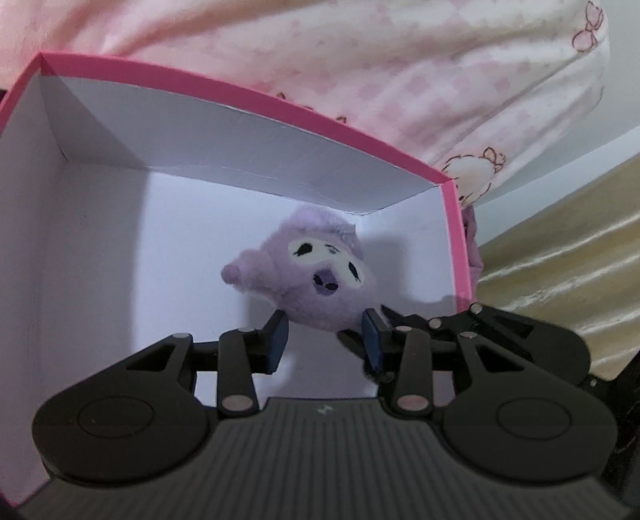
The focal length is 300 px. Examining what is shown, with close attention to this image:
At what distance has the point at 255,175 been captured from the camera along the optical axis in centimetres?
18.9

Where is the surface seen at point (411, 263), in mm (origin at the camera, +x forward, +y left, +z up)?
(235, -71, -6)

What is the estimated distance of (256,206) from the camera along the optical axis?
20.6 centimetres

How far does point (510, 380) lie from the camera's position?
0.202 feet

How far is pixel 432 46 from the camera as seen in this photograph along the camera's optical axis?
0.148 m

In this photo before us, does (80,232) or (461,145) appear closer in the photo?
(80,232)

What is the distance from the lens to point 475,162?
0.231 metres

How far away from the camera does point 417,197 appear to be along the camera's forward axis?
0.235 metres

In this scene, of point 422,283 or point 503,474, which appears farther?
point 422,283

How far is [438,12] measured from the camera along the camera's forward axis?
12.7 centimetres

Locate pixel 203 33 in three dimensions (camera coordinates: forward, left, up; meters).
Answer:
(0.124, 0.069, 0.126)

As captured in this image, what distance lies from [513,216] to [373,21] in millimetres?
776

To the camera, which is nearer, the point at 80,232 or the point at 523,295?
the point at 80,232

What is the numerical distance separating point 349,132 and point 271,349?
11.5 centimetres

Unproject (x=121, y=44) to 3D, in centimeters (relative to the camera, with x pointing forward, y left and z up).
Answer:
(11.0, 12.1, 12.5)

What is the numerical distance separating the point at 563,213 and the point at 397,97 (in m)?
0.594

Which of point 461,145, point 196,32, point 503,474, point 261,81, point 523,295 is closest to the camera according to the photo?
point 503,474

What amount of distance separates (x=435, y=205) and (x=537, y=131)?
5.32 inches

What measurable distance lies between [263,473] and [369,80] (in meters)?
0.203

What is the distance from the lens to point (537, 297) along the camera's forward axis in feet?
1.768

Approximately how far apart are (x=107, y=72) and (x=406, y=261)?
239mm

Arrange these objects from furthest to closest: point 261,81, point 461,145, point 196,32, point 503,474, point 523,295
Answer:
point 523,295
point 461,145
point 261,81
point 196,32
point 503,474

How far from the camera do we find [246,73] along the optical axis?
153 millimetres
